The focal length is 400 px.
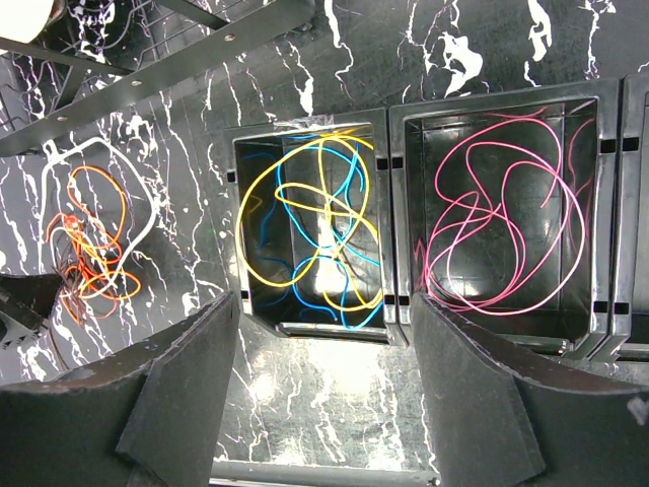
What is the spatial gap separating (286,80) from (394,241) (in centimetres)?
18.2

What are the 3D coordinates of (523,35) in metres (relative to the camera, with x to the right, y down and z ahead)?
(0.137, -0.149, 0.275)

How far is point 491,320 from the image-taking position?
30.0cm

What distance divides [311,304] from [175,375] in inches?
11.18

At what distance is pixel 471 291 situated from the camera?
0.320 m

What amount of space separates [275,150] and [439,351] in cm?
25.2

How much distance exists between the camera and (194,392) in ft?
0.322

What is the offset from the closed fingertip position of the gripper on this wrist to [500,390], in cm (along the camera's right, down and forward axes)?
(3.3, 0.6, -7.8)

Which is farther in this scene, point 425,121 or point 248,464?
point 248,464

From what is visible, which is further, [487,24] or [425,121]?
[487,24]

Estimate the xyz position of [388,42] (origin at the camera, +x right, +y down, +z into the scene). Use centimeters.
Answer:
(4.7, -16.0, 30.6)

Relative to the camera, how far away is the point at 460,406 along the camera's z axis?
0.305 feet

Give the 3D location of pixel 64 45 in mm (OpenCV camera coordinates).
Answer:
(-279, -214, 415)

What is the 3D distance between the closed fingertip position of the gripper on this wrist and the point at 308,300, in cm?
22.6

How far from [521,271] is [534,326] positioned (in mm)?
42

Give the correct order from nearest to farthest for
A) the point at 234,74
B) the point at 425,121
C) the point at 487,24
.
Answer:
the point at 425,121
the point at 487,24
the point at 234,74

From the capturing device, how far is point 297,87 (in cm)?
33.9

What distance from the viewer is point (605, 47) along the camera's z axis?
0.856ft

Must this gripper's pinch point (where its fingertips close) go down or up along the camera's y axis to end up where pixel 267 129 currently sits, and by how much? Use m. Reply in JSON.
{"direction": "up", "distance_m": 0.100}

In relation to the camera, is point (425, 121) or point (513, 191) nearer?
point (425, 121)

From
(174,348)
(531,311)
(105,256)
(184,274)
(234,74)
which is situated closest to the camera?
(174,348)

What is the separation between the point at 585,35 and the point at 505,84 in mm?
55

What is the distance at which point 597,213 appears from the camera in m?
0.214

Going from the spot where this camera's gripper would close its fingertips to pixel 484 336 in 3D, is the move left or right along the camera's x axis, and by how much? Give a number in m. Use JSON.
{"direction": "right", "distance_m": 0.041}

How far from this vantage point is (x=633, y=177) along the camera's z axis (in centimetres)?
20.4

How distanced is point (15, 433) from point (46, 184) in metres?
0.522

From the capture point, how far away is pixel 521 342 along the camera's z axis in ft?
0.899
